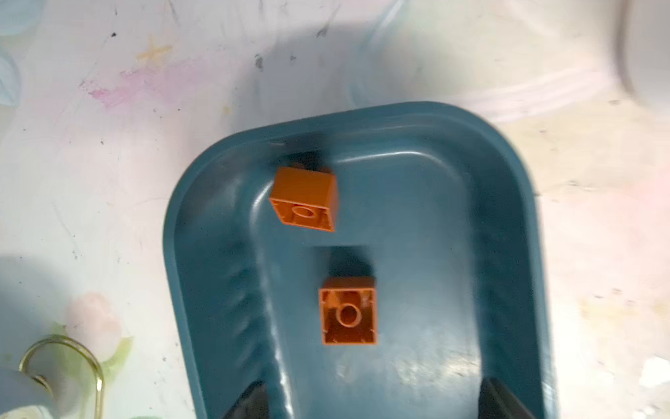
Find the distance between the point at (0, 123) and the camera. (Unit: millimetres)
240 millimetres.

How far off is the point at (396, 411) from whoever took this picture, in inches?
8.6 inches.

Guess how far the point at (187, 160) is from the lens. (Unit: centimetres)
22.4 centimetres.

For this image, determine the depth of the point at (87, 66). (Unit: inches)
8.9 inches.

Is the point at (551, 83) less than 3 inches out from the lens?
No.

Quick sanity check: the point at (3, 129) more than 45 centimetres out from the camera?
No.

